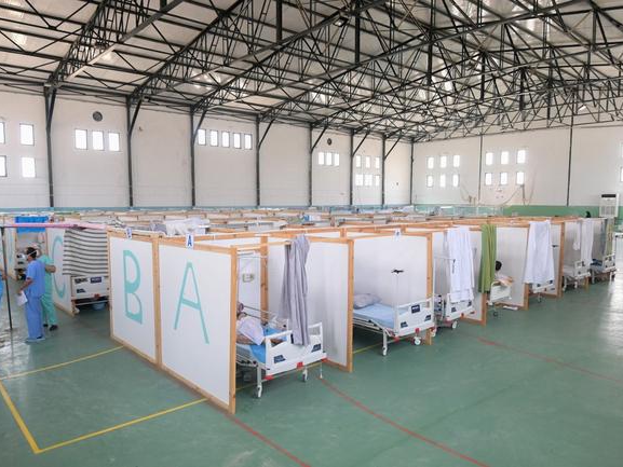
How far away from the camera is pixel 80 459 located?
14.4ft

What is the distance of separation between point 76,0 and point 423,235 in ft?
47.6

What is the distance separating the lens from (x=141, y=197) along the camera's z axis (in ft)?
82.0

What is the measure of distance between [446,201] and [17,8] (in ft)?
112

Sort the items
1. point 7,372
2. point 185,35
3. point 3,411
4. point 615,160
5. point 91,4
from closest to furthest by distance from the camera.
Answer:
point 3,411 < point 7,372 < point 91,4 < point 185,35 < point 615,160

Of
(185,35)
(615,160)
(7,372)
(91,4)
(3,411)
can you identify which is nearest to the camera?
(3,411)

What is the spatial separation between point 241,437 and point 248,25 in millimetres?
16470

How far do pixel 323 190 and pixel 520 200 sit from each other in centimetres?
1597

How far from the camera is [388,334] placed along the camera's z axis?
758 centimetres

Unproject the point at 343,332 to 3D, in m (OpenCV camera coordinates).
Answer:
(0.52, 1.59, 6.76)

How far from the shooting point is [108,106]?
2347cm

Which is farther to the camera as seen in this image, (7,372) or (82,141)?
(82,141)

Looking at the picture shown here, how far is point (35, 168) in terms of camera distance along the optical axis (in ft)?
71.0

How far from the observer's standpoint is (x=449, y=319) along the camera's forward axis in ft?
27.6

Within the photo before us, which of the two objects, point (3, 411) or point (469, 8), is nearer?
point (3, 411)

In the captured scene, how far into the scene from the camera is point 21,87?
20.9 m

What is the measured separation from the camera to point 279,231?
7963 millimetres

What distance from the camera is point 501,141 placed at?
1389 inches

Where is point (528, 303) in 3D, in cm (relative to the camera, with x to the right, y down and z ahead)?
(588, 190, 1152)

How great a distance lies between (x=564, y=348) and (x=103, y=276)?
1031 centimetres

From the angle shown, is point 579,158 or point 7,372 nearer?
point 7,372

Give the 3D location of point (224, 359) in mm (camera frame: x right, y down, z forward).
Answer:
(-1126, 1625, 5396)

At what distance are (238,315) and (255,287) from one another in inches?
34.6
